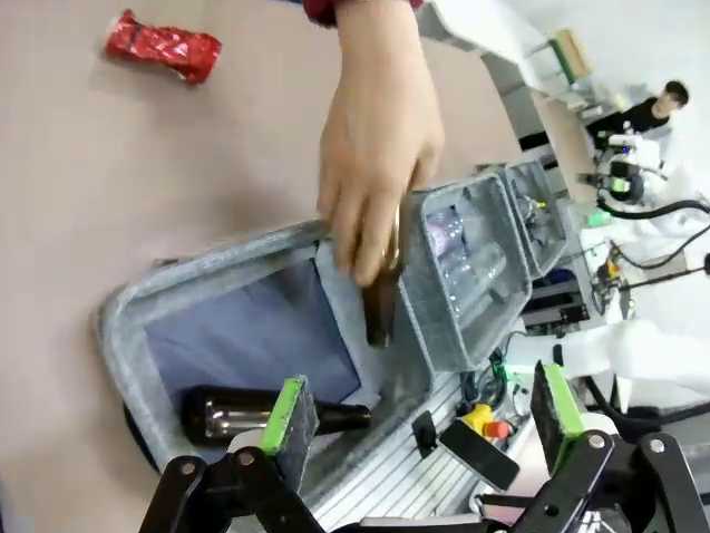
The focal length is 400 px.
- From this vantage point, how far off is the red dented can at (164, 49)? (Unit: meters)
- The red dented can at (164, 49) sits about 0.335 meters away.
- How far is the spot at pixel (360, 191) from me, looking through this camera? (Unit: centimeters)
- Somewhere near 29.1 centimeters.
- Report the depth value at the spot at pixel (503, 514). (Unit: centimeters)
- Somewhere near 70.9 centimeters.
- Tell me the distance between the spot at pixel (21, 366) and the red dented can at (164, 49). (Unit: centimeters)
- I'd say 32.2 centimeters.
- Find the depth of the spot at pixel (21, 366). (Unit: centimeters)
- It's roughly 23.3 centimeters from the lens.
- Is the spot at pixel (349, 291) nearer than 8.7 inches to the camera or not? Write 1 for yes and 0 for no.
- 0
